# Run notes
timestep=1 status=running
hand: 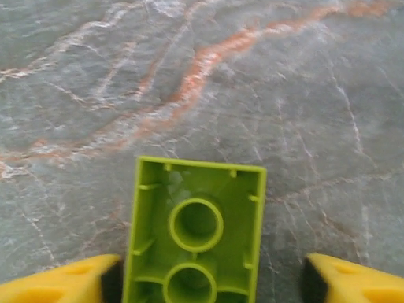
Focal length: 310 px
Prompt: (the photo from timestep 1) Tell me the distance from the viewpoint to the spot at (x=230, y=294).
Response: About 3.3 in

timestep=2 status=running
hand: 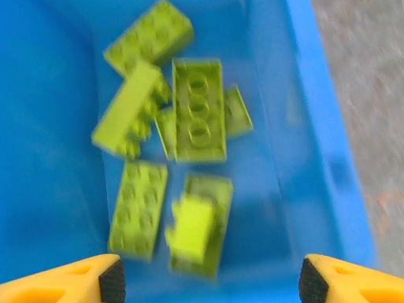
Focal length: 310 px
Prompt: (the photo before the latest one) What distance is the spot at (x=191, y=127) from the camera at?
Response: About 3.9 in

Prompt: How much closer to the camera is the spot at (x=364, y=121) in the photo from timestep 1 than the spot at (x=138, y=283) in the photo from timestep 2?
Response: 4.8 in

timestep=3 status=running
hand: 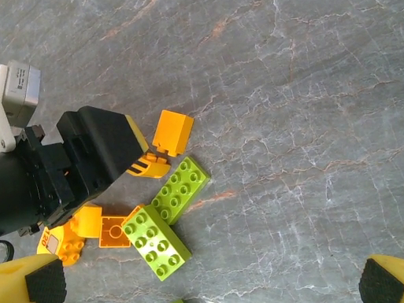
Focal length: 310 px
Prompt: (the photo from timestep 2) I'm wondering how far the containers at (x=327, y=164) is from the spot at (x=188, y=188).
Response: About 4.6 in

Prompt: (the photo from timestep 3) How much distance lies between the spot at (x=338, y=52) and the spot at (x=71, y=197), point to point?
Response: About 9.0 in

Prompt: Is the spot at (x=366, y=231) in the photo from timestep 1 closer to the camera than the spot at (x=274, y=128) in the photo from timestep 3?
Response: Yes

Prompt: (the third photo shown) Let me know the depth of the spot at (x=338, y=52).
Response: About 9.7 in

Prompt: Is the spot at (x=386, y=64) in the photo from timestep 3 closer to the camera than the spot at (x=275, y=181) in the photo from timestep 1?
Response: No

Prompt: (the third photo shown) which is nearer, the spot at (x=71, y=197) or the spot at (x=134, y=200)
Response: The spot at (x=71, y=197)

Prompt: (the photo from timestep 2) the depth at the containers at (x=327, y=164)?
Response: About 4.3 in

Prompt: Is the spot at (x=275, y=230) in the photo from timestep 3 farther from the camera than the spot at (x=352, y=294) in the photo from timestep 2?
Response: Yes

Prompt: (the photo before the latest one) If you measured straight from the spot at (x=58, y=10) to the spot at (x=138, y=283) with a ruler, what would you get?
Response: About 7.6 in

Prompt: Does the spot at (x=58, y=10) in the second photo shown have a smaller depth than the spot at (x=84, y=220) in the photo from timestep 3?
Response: Yes

